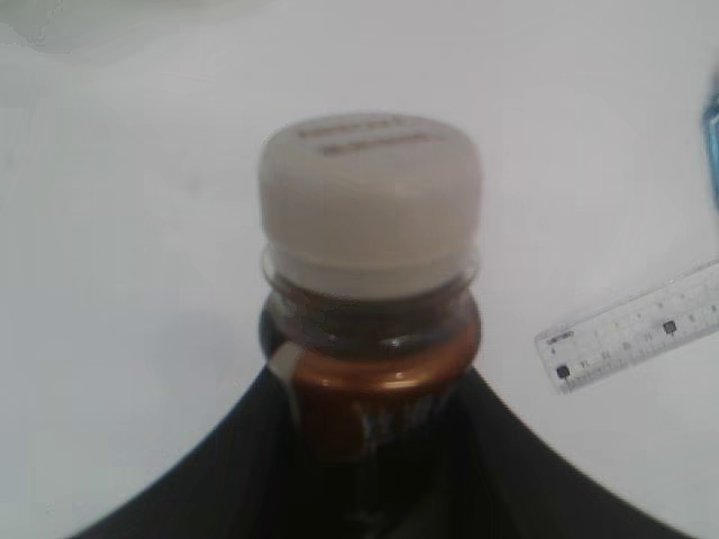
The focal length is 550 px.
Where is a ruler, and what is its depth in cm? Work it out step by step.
Location: (672, 314)
Opposite edges: (625, 300), (649, 357)
Span in pixels = √((649 - 625)² + (357 - 300)²) = 62 px
Actual span ≈ 2.9 cm
Depth = focal length · actual span / span in pixels = 550 · 2.9 / 62 = 25.7 cm
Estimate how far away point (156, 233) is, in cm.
24.1
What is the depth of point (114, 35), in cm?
22.7
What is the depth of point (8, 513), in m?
0.26
